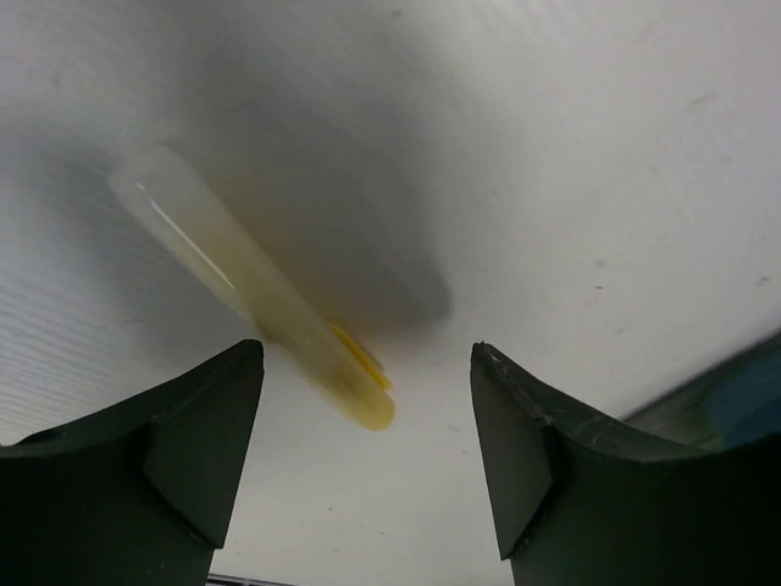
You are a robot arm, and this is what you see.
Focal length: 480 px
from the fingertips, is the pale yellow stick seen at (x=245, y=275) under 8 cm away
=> yep
